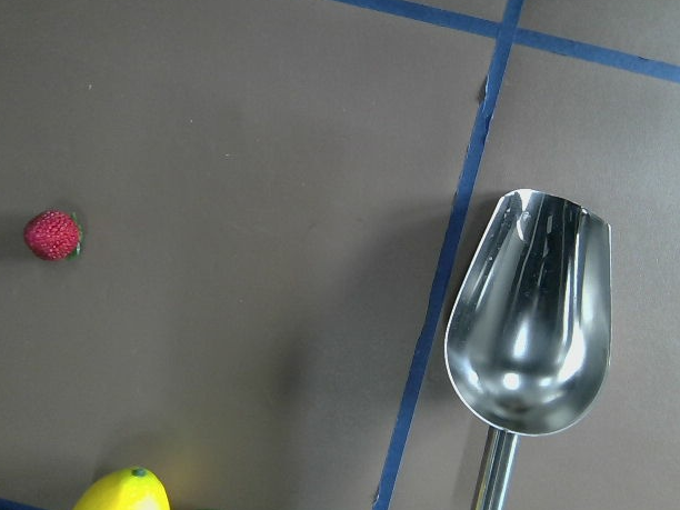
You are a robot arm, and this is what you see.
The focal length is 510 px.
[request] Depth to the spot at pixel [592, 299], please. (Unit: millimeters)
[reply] 306mm
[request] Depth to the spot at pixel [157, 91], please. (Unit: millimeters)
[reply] 337mm
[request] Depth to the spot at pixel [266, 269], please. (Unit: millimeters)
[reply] 344mm
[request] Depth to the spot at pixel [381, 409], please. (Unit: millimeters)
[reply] 349mm
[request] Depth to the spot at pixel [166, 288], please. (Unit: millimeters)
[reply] 349mm
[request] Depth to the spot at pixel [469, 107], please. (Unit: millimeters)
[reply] 328mm
